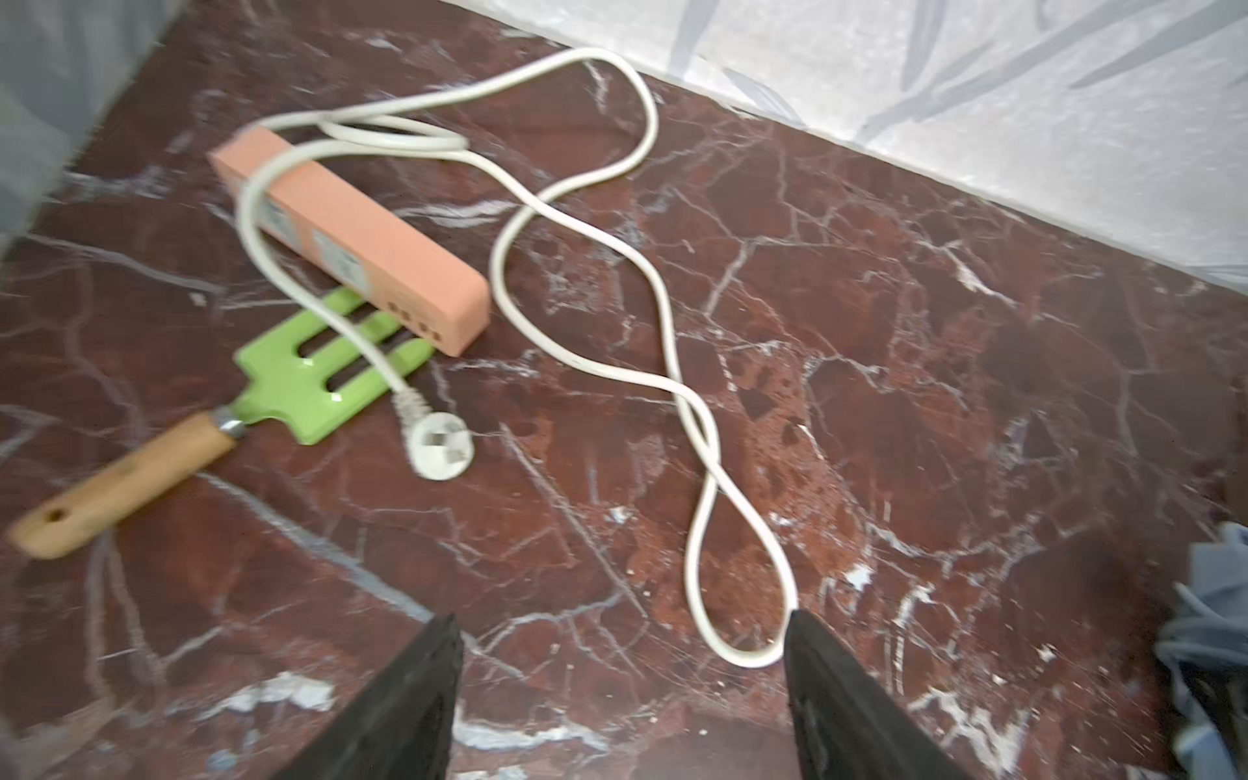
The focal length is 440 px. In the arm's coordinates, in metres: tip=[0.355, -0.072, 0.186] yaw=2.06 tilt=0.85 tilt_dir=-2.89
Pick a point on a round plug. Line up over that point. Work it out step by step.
Round plug: pixel (438, 446)
Going straight down, the gripper lands at: (546, 587)
Offset right in the picture ≈ -0.064 m
Offset up in the picture ≈ 0.068 m
Picture right, in the arm's axes = (cos(yaw), sin(yaw)) = (cos(2.06), sin(2.06)) = (-0.470, 0.883)
Picture up, in the arm's axes = (-sin(yaw), cos(yaw)) = (-0.883, -0.470)
Move = offset right × picture right + offset up × picture up = -0.064 × (-0.470, 0.883) + 0.068 × (-0.883, -0.470) = (-0.030, -0.088) m
Goal = tip + move = (0.355, -0.072) + (-0.030, -0.088) = (0.325, -0.160) m
Distance to move = √((-0.030)² + (-0.088)²) = 0.093 m
Lined up before the move (within 0.02 m)? 0.093 ≥ 0.02, so no
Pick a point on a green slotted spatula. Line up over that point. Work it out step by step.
Green slotted spatula: pixel (317, 384)
Going straight down, the gripper lands at: (546, 587)
Offset right in the picture ≈ -0.137 m
Offset up in the picture ≈ 0.104 m
Picture right, in the arm's axes = (cos(yaw), sin(yaw)) = (cos(2.06), sin(2.06)) = (-0.470, 0.883)
Picture up, in the arm's axes = (-sin(yaw), cos(yaw)) = (-0.883, -0.470)
Move = offset right × picture right + offset up × picture up = -0.137 × (-0.470, 0.883) + 0.104 × (-0.883, -0.470) = (-0.027, -0.170) m
Goal = tip + move = (0.355, -0.072) + (-0.027, -0.170) = (0.328, -0.242) m
Distance to move = √((-0.027)² + (-0.170)²) = 0.172 m
Lined up before the move (within 0.02 m)? 0.172 ≥ 0.02, so no
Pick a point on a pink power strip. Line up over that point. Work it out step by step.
Pink power strip: pixel (351, 229)
Going straight down, the gripper lands at: (546, 587)
Offset right in the picture ≈ -0.119 m
Offset up in the picture ≈ 0.173 m
Picture right, in the arm's axes = (cos(yaw), sin(yaw)) = (cos(2.06), sin(2.06)) = (-0.470, 0.883)
Picture up, in the arm's axes = (-sin(yaw), cos(yaw)) = (-0.883, -0.470)
Move = offset right × picture right + offset up × picture up = -0.119 × (-0.470, 0.883) + 0.173 × (-0.883, -0.470) = (-0.097, -0.186) m
Goal = tip + move = (0.355, -0.072) + (-0.097, -0.186) = (0.258, -0.258) m
Distance to move = √((-0.097)² + (-0.186)²) = 0.210 m
Lined up before the move (within 0.02 m)? 0.210 ≥ 0.02, so no
